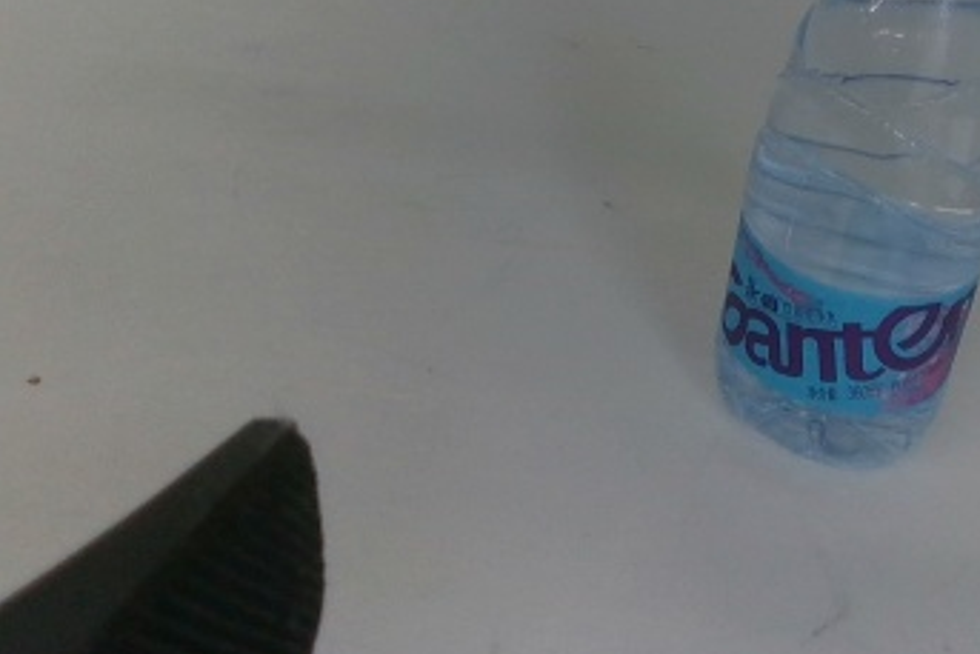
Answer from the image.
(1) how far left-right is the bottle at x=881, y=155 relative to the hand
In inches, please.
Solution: Right: 2.0 in
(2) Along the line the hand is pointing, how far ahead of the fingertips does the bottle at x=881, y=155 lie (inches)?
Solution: 7.2 in
